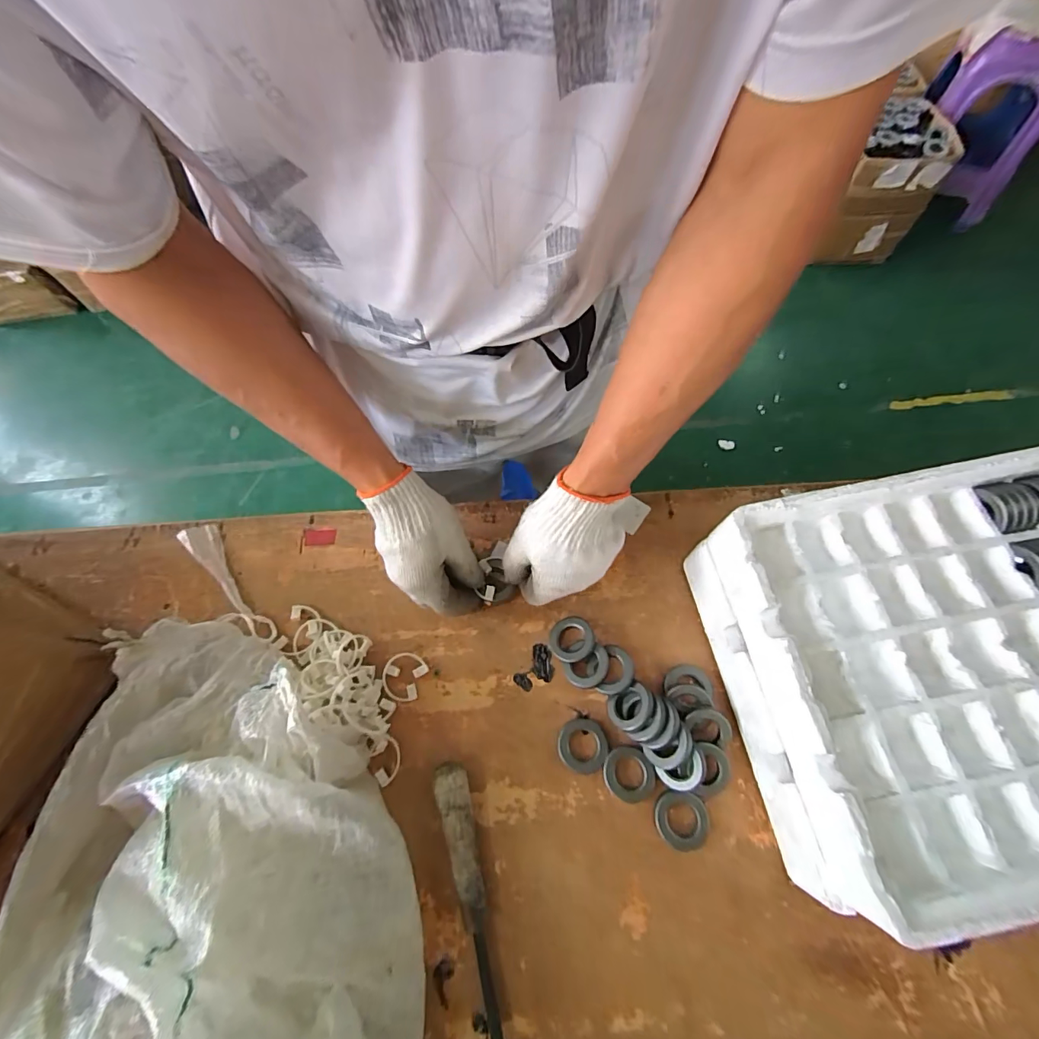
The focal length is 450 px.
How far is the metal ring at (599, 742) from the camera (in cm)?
40.6
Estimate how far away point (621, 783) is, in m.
0.39
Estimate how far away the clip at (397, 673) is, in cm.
43.6
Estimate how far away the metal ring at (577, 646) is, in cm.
43.6
